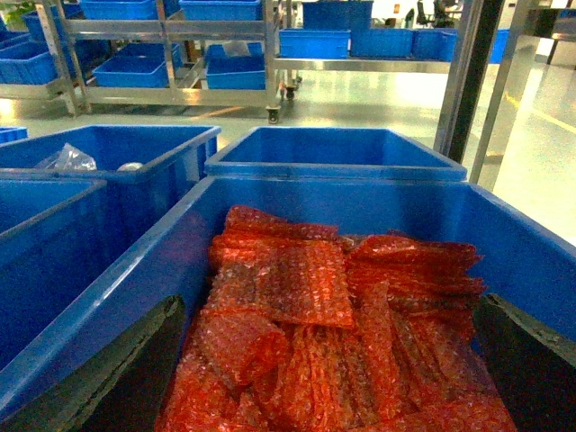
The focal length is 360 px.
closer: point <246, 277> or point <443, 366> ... Point <443, 366>.
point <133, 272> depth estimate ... 0.248 m.
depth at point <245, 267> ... 0.389 m.
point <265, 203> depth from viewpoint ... 0.486 m.
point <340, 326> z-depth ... 0.312 m.
